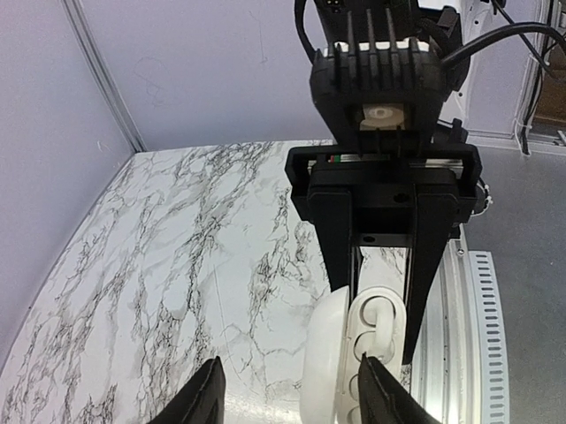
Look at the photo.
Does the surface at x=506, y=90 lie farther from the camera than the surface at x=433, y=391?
yep
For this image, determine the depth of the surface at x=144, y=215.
around 56.8 cm
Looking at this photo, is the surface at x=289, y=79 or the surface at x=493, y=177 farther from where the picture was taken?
the surface at x=289, y=79
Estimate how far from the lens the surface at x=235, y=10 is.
around 49.3 cm
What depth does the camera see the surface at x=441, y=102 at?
around 7.1 cm
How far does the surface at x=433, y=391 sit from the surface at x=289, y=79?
around 61.0 cm
